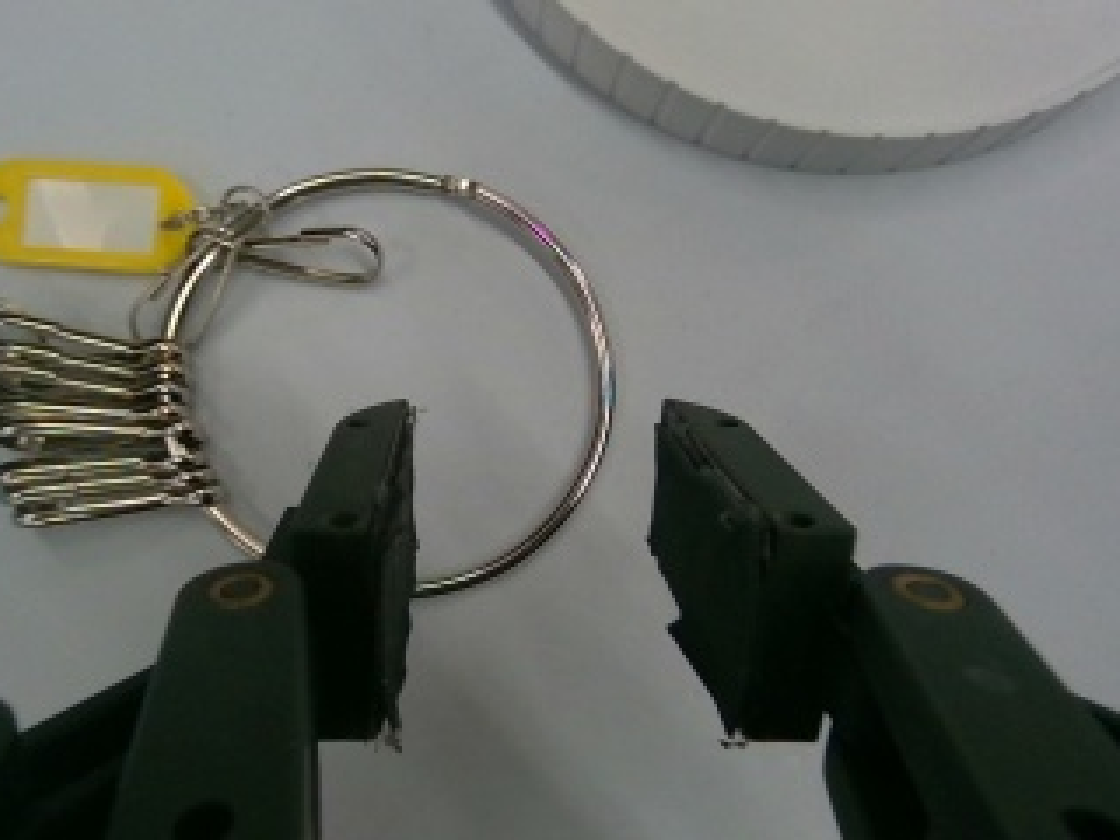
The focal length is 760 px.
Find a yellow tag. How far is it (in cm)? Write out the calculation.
Position in the image: (61, 215)
Edge pixels: (77, 266), (84, 161)
Apparent size = √((84 - 77)² + (266 - 161)²) = 105 px
Actual size ≈ 2.2 cm
Distance = focal length × actual size / apparent size = 760 × 2.2 / 105 = 15.9 cm
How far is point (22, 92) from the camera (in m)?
0.159
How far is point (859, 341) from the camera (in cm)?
15.4
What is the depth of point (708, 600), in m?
0.084
